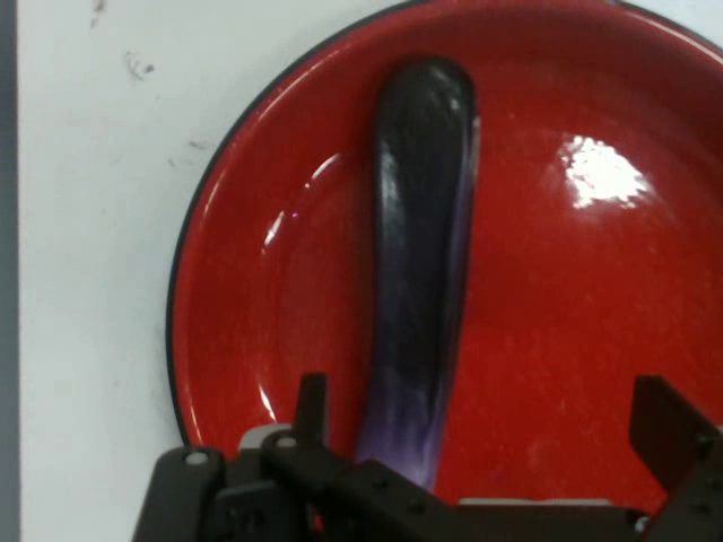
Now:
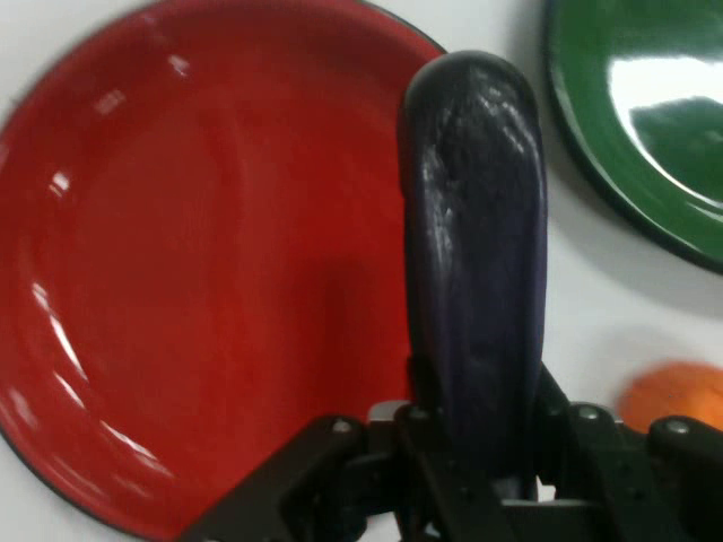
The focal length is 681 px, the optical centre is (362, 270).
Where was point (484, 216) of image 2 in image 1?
moved
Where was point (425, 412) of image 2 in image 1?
on the gripper
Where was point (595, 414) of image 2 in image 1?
on the gripper
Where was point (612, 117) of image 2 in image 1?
out of view
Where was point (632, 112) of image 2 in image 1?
out of view
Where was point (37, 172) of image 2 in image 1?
[248, 233]
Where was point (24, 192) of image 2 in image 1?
[235, 257]
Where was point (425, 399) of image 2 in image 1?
on the gripper
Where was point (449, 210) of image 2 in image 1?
moved
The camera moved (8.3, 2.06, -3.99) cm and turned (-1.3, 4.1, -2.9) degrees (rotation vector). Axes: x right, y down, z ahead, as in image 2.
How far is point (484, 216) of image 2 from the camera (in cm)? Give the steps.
Match in image 1: it moved, so can't triangulate
Depth ≈ 14.7 cm
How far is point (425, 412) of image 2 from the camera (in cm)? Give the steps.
Match in image 1: it moves with the camera, so can't triangulate
Depth ≈ 13.9 cm
